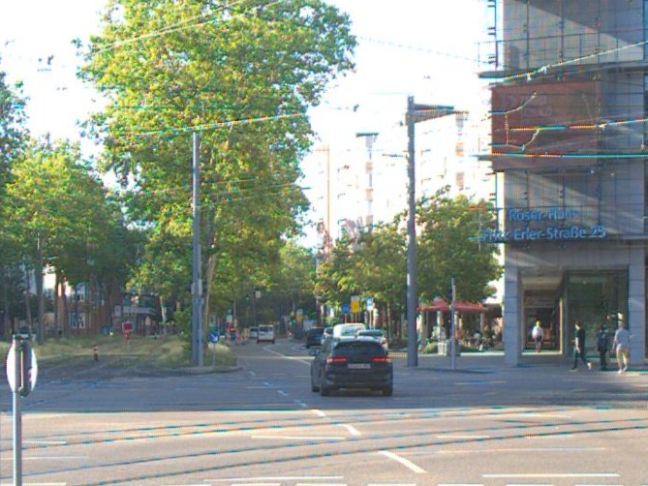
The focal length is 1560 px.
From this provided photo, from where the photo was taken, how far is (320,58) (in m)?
66.5

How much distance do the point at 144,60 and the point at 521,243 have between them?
19.3 m

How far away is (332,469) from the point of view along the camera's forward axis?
1772 cm

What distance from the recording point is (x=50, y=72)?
2816 centimetres

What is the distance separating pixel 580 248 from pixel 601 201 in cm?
196

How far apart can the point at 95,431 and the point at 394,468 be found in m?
8.68

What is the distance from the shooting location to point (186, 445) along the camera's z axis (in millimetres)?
21279

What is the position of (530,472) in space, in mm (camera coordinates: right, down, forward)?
(2235, 2380, 16825)

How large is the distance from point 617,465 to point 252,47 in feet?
161

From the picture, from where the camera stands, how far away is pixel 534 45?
212 feet

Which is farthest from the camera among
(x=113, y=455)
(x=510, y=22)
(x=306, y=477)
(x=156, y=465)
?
(x=510, y=22)

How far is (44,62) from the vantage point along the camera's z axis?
23684mm

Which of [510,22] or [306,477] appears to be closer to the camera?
[306,477]

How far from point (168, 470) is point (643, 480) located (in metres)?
5.44

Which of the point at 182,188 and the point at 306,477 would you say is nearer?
the point at 306,477

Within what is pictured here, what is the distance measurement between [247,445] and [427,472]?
16.2 ft

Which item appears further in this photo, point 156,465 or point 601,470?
point 156,465

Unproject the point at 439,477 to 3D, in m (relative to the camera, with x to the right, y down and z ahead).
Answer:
(1.22, 2.37, 16.40)

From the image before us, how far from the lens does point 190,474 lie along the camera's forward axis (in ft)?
57.0

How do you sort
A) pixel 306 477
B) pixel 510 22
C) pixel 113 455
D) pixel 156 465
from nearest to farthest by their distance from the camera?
pixel 306 477 < pixel 156 465 < pixel 113 455 < pixel 510 22

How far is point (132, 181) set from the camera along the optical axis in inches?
2686

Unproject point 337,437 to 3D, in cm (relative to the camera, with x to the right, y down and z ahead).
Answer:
(20, 271, 2283)

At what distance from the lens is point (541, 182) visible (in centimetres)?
6440
